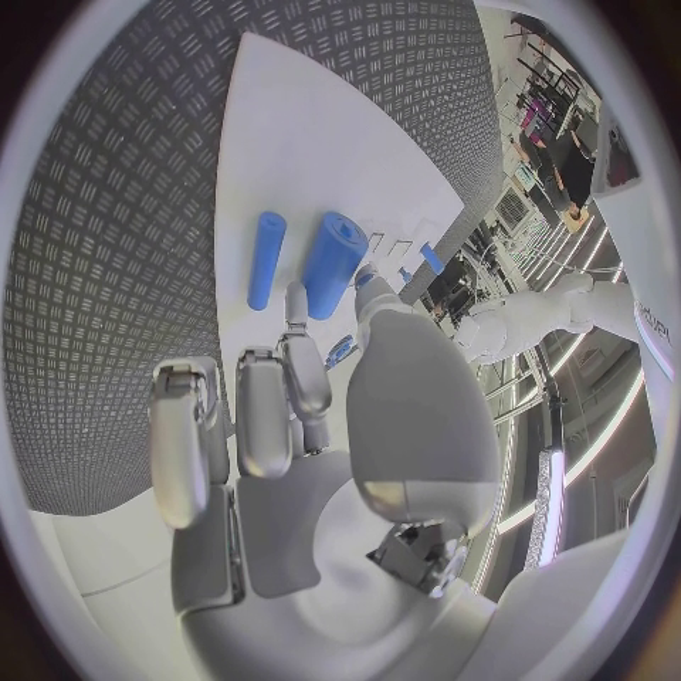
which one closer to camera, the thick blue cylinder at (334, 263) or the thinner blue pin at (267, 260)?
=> the thinner blue pin
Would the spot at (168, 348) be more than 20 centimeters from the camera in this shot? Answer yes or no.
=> no
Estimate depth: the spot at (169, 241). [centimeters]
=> About 7 centimeters from the camera.
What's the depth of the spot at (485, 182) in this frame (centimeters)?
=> Around 26 centimeters.
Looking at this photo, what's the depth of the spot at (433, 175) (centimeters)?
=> Close to 15 centimeters.
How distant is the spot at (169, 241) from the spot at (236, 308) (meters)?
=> Roughly 0.07 meters in a straight line.
